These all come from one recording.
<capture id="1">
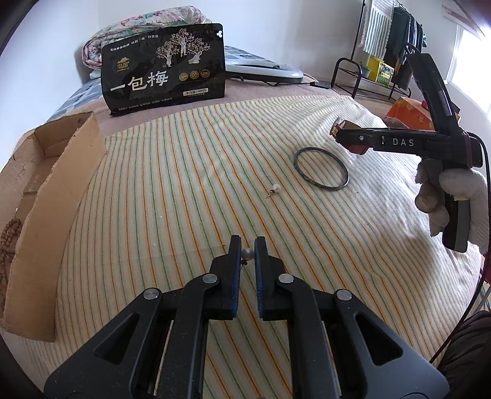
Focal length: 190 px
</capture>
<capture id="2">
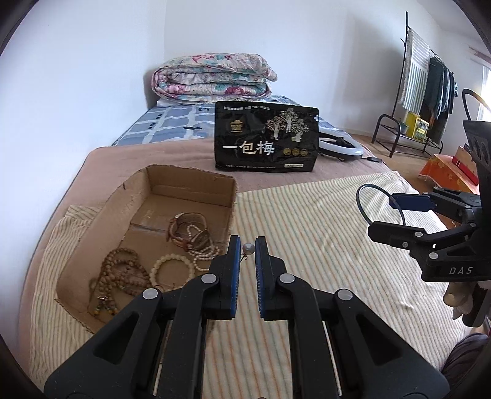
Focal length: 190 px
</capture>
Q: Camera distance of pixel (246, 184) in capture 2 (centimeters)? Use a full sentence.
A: The depth of pixel (246, 184) in capture 2 is 38.1 cm.
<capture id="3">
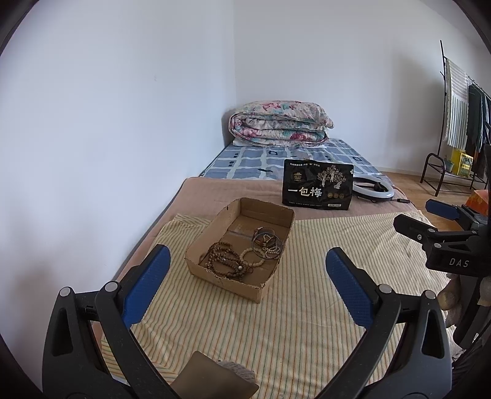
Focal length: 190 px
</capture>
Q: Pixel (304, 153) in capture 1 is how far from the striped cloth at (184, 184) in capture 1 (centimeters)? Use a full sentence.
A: Between the striped cloth at (184, 184) in capture 1 and pixel (304, 153) in capture 1, the distance is 14.6 cm.
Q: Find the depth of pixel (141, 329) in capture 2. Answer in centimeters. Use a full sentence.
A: The z-distance from the camera to pixel (141, 329) in capture 2 is 4.4 cm.
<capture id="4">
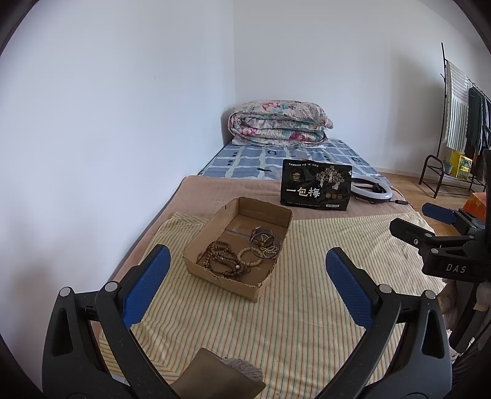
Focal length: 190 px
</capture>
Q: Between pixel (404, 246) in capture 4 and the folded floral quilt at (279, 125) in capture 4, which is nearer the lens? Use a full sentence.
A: Looking at the folded floral quilt at (279, 125) in capture 4 and pixel (404, 246) in capture 4, the camera sits closer to pixel (404, 246) in capture 4.
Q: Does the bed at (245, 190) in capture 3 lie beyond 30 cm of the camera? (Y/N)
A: Y
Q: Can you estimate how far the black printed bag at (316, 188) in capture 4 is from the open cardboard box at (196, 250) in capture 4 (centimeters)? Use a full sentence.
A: The estimated distance from the black printed bag at (316, 188) in capture 4 to the open cardboard box at (196, 250) in capture 4 is 41.1 cm.
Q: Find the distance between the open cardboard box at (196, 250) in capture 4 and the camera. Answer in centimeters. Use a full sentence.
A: The z-distance from the camera to the open cardboard box at (196, 250) in capture 4 is 39.3 cm.
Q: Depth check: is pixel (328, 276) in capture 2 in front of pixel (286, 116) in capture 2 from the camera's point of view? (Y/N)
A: Y
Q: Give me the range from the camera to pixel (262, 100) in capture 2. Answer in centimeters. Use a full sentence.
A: Along the camera's viewing axis, pixel (262, 100) in capture 2 is 112.6 cm out.
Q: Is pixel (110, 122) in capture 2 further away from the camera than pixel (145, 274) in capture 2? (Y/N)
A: Y
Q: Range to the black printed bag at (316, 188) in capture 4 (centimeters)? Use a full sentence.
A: The camera sees the black printed bag at (316, 188) in capture 4 at a depth of 58.4 cm.
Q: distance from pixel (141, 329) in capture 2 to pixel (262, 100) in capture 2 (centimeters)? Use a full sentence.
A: As the crow flies, pixel (141, 329) in capture 2 to pixel (262, 100) in capture 2 is 127.0 cm.
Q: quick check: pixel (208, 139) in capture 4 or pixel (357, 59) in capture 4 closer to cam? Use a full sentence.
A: Looking at pixel (208, 139) in capture 4 and pixel (357, 59) in capture 4, the camera sits closer to pixel (208, 139) in capture 4.
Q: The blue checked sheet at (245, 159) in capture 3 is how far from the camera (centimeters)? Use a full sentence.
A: Relative to the camera, the blue checked sheet at (245, 159) in capture 3 sits at a depth of 108.2 cm.
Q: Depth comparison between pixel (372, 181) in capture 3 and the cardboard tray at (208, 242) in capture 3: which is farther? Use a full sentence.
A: Between pixel (372, 181) in capture 3 and the cardboard tray at (208, 242) in capture 3, the object deeper in the scene is pixel (372, 181) in capture 3.
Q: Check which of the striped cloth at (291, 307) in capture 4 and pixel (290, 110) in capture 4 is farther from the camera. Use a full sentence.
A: Of the striped cloth at (291, 307) in capture 4 and pixel (290, 110) in capture 4, the more remote from the camera is pixel (290, 110) in capture 4.
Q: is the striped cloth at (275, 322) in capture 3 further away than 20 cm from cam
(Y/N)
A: Y
